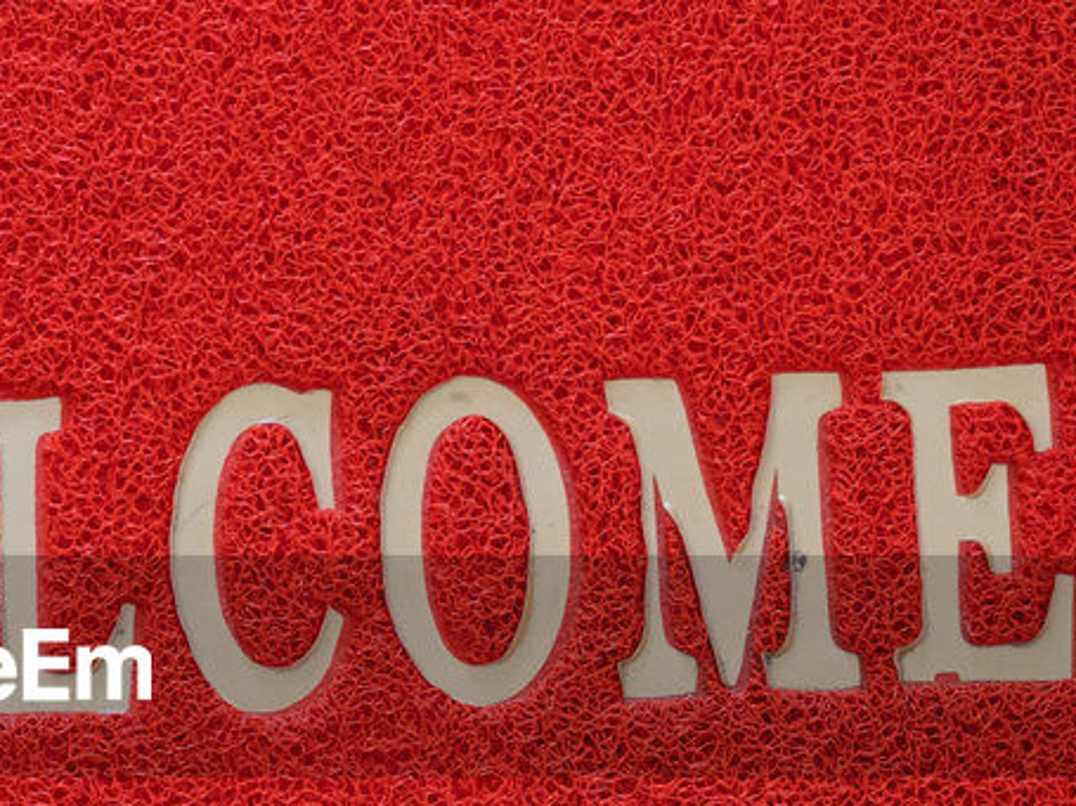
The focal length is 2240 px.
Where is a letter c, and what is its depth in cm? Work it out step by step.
Location: (202, 544)
Endpoints: (240, 710), (249, 386)
Span in the image = sqrt((249 - 240)^2 + (710 - 386)^2) = 324 px
True span ≈ 8.8 cm
Distance from the camera = focal length * true span / span in the image = 2240 * 8.8 / 324 = 60.8 cm
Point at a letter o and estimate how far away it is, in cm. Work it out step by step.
Location: (540, 521)
Endpoints: (471, 379), (483, 705)
Span in the image = sqrt((483 - 471)^2 + (705 - 379)^2) = 326 px
True span ≈ 8.9 cm
Distance from the camera = focal length * true span / span in the image = 2240 * 8.9 / 326 = 61.2 cm
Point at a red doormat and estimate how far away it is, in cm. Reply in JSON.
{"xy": [270, 488], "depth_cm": 60.8}
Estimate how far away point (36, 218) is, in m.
0.609
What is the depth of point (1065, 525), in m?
0.608
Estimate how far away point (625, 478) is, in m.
0.607
